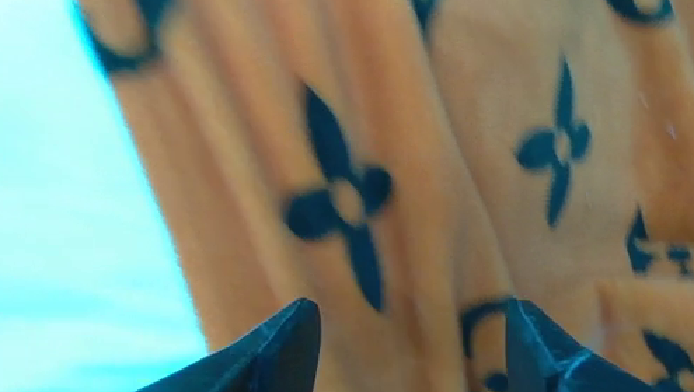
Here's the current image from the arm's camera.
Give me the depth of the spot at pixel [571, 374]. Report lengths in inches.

3.4 inches

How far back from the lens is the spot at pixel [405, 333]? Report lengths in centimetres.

18.1 centimetres

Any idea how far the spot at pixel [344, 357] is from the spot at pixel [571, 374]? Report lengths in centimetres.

9.7 centimetres

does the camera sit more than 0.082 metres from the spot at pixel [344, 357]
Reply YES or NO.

YES

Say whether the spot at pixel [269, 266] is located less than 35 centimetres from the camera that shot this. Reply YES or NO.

YES

